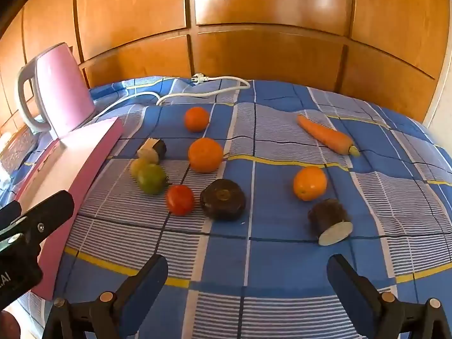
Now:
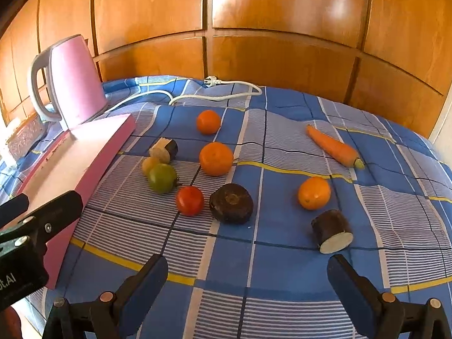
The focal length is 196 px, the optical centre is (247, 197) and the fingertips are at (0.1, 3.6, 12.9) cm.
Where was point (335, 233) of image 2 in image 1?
[333, 223]
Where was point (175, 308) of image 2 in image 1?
[171, 312]
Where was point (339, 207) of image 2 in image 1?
[336, 196]
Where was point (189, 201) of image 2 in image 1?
[179, 200]
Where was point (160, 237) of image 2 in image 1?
[152, 239]
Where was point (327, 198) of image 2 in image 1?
[324, 187]
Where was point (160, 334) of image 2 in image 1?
[158, 338]
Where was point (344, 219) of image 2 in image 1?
[342, 208]
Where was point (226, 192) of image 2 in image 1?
[216, 188]
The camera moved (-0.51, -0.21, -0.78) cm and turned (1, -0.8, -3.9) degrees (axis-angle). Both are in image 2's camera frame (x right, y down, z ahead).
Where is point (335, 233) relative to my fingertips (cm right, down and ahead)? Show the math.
In image 1: (333, 223)
Lens distortion: small
Without the rotation = (333, 223) rotated by (-1, 0.8, 3.9) degrees = (334, 233)
Disparity in x = 334 - 335 = -1 px, too small to triangulate
Depth by eye ≈ 15.1 cm
Right of the camera ≈ 7.4 cm
Down from the camera ≈ 3.0 cm
From the fingertips = (right, down, depth) - fingertips = (7.4, 3.0, 15.1) - (0.1, 3.6, 12.9) = (7.3, -0.6, 2.2) cm
Between the fingers? no
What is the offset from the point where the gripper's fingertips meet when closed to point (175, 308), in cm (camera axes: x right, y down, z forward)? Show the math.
In image 1: (171, 312)
Lens distortion: too large to triangulate
Depth by eye ≈ 12.7 cm
Right of the camera ≈ -5.6 cm
Down from the camera ≈ 8.7 cm
From the fingertips = (right, down, depth) - fingertips = (-5.6, 8.7, 12.7) - (0.1, 3.6, 12.9) = (-5.7, 5.1, -0.2) cm
Between the fingers? no
